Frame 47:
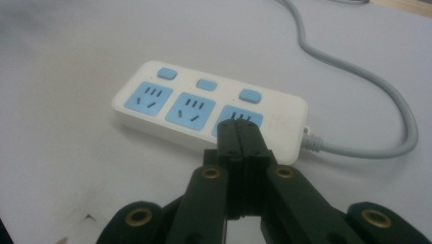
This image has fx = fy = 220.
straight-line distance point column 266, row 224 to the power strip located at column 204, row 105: 131 mm
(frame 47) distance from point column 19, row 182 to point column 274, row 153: 215 mm
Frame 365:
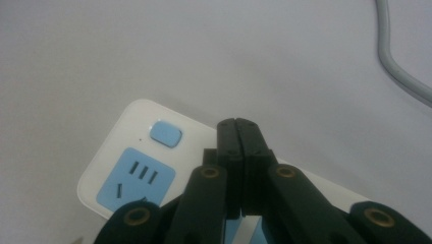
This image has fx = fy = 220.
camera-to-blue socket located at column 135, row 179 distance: 123 mm
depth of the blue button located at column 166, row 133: 131 mm
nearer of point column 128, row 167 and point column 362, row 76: point column 128, row 167
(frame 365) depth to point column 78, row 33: 194 mm
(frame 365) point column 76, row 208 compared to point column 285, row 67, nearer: point column 76, row 208
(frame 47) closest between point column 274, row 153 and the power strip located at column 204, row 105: point column 274, row 153
